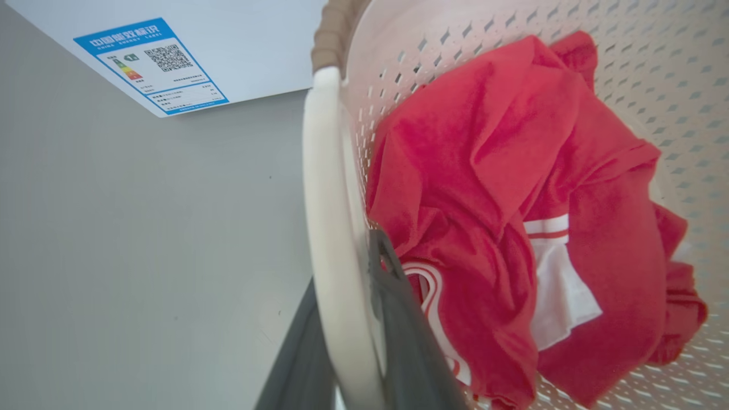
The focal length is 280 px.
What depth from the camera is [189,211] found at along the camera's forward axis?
22.5 centimetres

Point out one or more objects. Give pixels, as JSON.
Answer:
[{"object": "handle", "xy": [334, 38]}, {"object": "blue label", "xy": [151, 66]}]

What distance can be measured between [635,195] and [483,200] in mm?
84

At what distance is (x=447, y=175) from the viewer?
141 mm

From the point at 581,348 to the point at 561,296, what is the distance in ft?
0.101

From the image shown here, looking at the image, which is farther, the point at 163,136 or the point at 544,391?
the point at 163,136

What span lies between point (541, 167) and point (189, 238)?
0.814 ft

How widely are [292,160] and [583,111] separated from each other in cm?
19.6

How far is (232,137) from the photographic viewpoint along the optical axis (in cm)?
23.0

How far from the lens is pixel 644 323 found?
132mm

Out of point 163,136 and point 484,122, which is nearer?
point 484,122

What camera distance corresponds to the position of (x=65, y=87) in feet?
0.756

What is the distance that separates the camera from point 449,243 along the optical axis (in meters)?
0.138

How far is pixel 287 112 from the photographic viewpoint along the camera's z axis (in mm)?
231

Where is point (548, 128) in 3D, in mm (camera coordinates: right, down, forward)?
(94, -44, 137)

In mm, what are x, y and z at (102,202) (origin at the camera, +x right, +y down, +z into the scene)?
(-215, -11, 223)

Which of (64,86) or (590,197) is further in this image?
(64,86)

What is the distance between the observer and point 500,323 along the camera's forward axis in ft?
0.435
